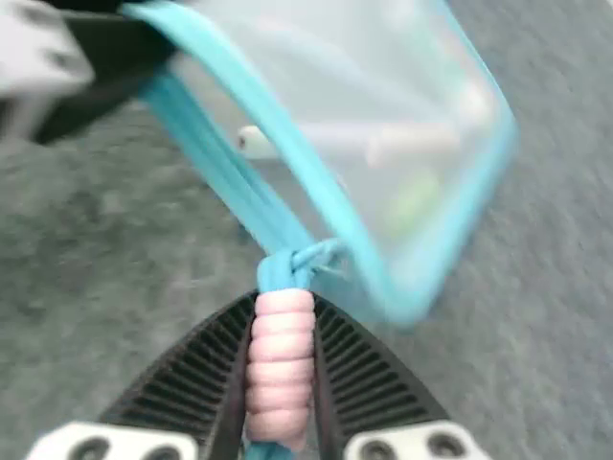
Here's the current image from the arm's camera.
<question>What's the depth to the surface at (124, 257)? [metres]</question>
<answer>about 0.21 metres</answer>
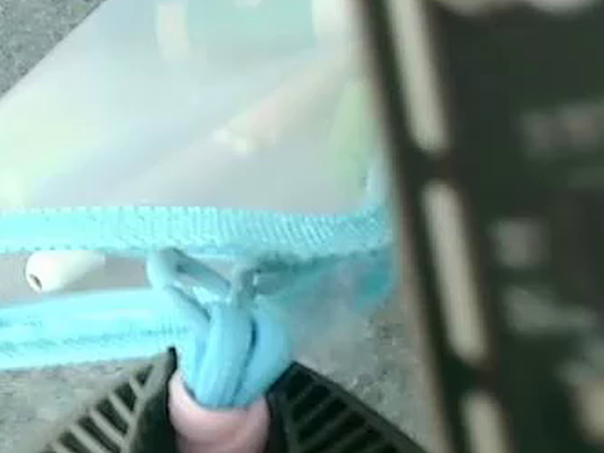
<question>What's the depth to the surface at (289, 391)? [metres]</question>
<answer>about 0.12 metres</answer>
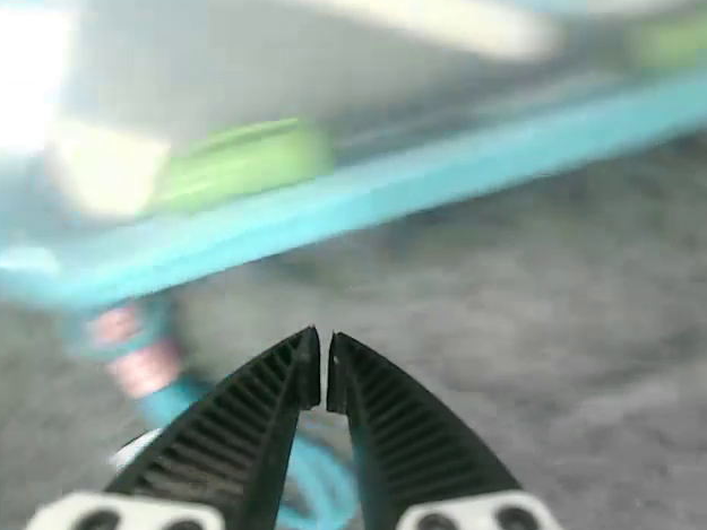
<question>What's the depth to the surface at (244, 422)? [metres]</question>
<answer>about 0.10 metres</answer>
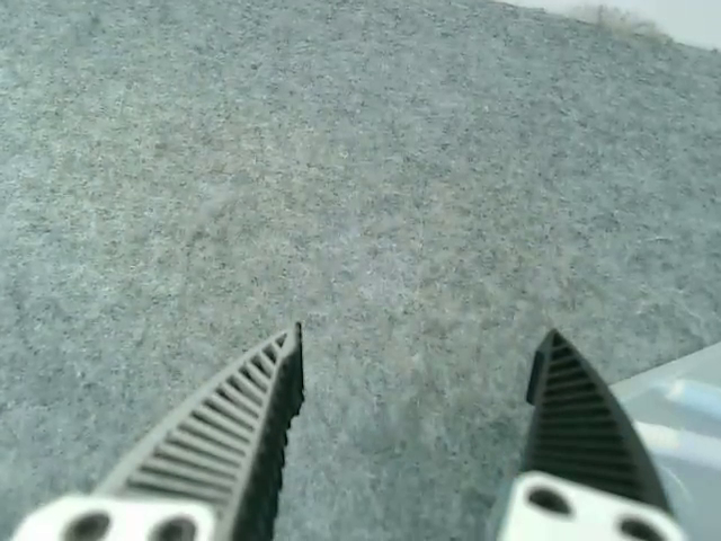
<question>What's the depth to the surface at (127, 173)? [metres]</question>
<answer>about 0.24 metres</answer>
